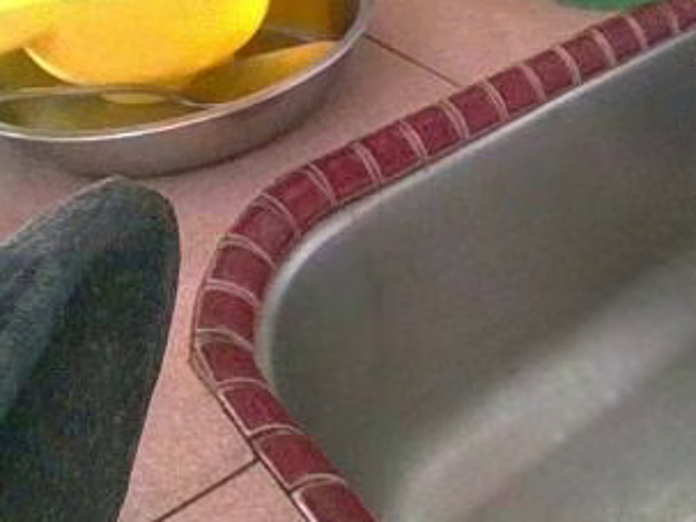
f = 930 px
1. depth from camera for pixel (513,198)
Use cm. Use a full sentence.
From where the picture was taken, pixel (513,198) is about 35.4 cm away.
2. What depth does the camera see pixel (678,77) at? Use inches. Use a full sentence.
The camera is separated from pixel (678,77) by 14.9 in.
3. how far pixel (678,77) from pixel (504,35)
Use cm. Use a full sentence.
Pixel (504,35) lies at a distance from pixel (678,77) of about 7.8 cm.
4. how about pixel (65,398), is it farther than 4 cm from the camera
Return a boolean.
True
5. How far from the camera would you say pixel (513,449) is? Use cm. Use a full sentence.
From where the picture was taken, pixel (513,449) is about 38.9 cm away.
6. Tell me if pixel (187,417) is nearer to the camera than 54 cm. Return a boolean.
True
